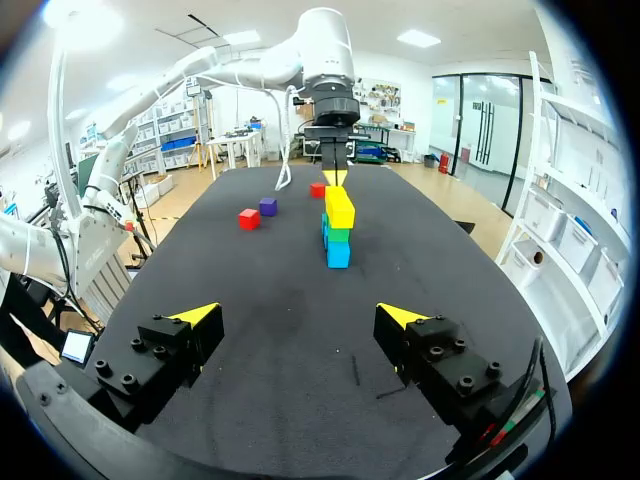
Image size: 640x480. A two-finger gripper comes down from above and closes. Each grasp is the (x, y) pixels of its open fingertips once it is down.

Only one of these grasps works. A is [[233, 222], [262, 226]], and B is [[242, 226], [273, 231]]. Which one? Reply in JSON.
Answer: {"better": "A", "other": "finger_hits_object"}

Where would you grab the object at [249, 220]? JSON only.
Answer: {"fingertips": [[231, 226], [268, 220]]}

